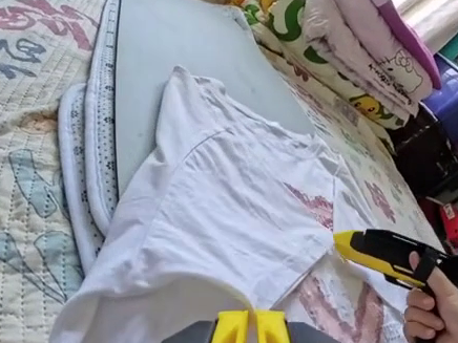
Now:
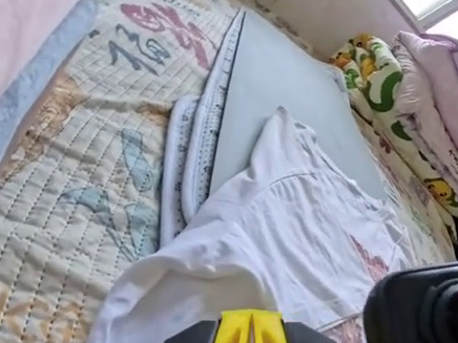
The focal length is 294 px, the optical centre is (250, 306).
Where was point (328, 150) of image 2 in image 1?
[241, 97]
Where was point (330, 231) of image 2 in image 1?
[262, 187]
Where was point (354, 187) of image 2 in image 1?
[277, 128]
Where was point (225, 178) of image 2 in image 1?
[133, 169]
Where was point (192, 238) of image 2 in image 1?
[114, 256]
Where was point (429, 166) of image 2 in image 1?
[351, 84]
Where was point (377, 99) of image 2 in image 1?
[283, 29]
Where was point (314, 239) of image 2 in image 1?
[247, 202]
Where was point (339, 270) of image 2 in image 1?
[282, 224]
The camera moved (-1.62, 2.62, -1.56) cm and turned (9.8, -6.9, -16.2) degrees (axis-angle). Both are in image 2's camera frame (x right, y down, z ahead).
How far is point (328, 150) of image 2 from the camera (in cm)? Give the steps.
Match in image 1: (241, 97)
Lens distortion: too large to triangulate
Depth by eye ≈ 48.6 cm
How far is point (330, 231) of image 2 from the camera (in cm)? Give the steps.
Match in image 1: (262, 187)
Lens distortion: too large to triangulate
Depth by eye ≈ 35.1 cm
